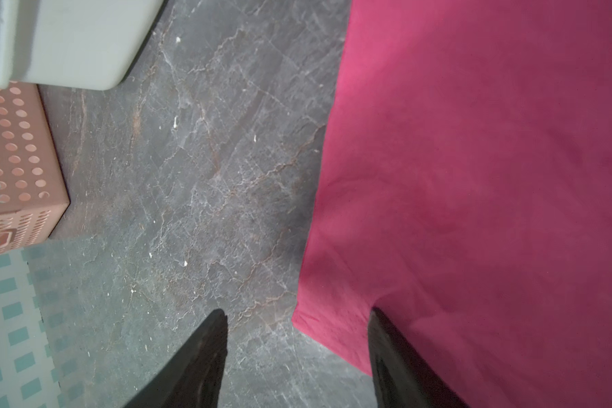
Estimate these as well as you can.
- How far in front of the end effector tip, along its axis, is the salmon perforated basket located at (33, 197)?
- 18.4 cm
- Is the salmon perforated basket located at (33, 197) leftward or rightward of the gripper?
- Left
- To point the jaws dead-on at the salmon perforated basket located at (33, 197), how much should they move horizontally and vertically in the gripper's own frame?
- 31.1 cm to the left; 3.8 cm down
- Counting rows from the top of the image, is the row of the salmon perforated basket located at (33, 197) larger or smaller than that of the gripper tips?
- Smaller
